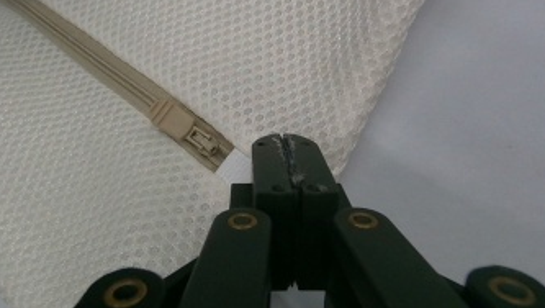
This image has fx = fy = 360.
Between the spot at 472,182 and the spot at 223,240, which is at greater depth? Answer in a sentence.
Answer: The spot at 472,182 is the farther one.
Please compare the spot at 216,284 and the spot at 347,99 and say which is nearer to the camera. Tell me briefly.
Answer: the spot at 216,284
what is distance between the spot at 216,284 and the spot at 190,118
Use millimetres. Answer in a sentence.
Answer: I get 71 millimeters.
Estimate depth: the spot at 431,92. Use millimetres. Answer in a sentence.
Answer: It's about 125 millimeters away.
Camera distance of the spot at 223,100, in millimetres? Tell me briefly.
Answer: 116 millimeters.
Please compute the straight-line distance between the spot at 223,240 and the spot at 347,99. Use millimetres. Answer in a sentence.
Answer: The distance is about 61 millimeters.
